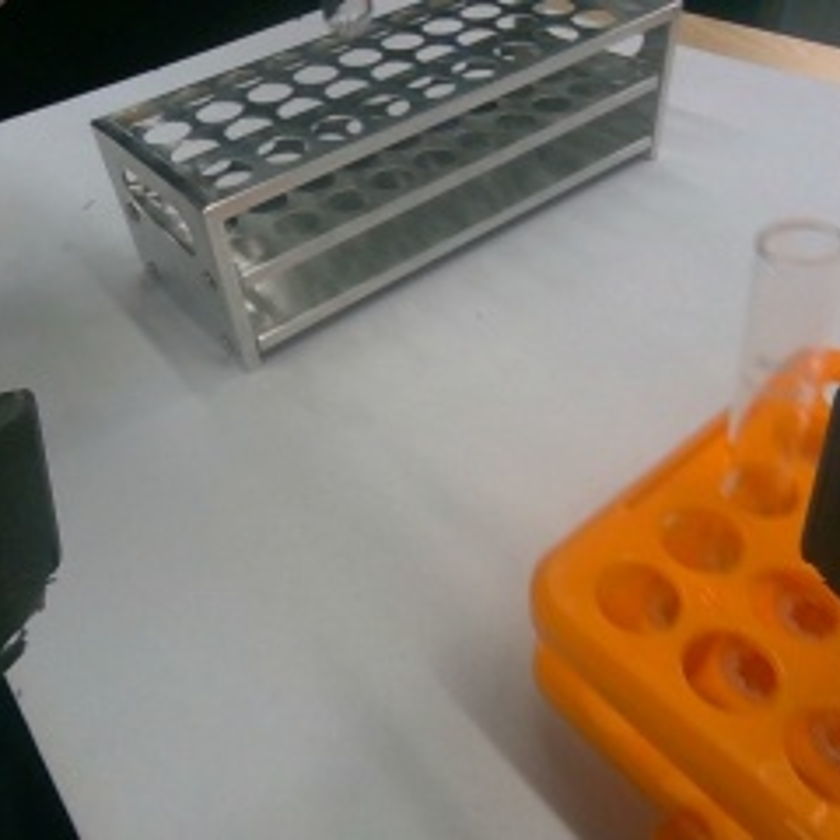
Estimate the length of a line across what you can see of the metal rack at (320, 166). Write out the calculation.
Real size ≈ 25.7 cm
Edges: (142, 254), (665, 65)
Size in the image = √((665 - 142)² + (254 - 65)²) = 556 px
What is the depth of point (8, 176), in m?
0.44
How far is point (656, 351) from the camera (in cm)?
28.6
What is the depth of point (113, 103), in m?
0.51
